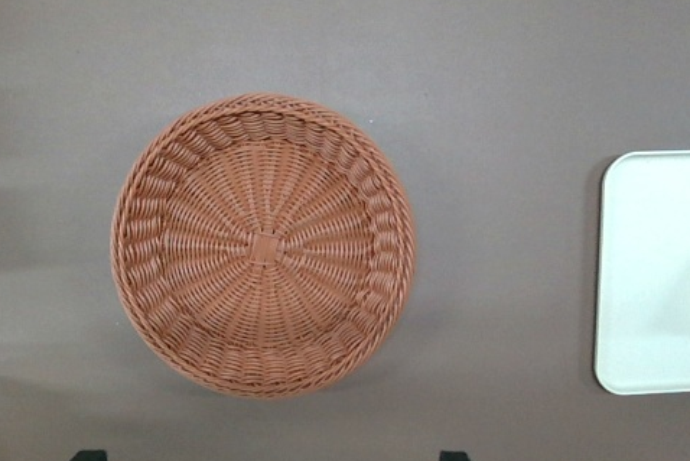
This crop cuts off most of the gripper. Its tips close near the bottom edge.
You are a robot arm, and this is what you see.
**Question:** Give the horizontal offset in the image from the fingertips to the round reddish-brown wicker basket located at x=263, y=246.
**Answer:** left: 44mm

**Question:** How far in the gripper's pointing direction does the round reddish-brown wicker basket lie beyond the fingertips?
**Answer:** 427mm

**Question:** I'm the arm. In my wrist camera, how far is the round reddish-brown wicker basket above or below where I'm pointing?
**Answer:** up: 18mm

